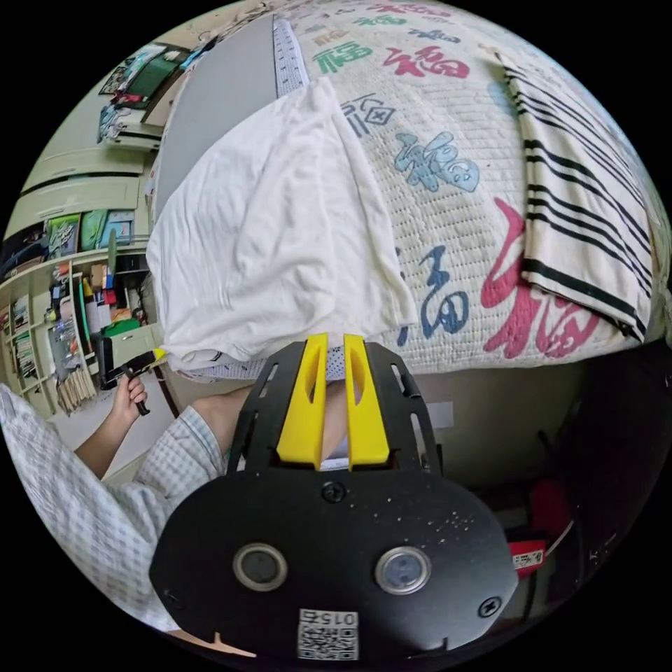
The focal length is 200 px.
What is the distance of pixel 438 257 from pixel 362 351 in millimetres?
137

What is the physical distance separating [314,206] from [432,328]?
6.96 inches

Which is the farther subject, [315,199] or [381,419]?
[315,199]

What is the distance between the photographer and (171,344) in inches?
14.05

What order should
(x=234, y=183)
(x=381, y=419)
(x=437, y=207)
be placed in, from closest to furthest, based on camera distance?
(x=381, y=419) < (x=437, y=207) < (x=234, y=183)

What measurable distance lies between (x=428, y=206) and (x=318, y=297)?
0.473 ft

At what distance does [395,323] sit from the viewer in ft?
0.64

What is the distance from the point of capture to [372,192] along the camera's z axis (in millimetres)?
169

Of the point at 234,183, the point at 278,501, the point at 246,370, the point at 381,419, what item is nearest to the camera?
the point at 278,501

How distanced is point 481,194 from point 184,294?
1.495 ft

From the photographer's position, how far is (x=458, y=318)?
179mm

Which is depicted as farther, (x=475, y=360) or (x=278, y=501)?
(x=475, y=360)

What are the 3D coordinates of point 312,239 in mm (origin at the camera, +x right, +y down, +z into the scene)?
(-27, -105, 185)

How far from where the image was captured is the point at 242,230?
203mm

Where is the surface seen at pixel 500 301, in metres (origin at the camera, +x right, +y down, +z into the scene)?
(0.160, -0.041, 0.154)

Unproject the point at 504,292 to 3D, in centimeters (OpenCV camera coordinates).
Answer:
(16.3, -4.9, 15.0)

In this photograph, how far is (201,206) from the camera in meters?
0.21

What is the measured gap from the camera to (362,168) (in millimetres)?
162

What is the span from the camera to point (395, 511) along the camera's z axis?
0.04 metres

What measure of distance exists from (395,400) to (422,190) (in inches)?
7.81

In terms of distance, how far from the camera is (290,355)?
9.9cm

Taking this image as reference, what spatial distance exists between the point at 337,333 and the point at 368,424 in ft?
0.51

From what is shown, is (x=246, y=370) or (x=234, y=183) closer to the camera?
(x=234, y=183)
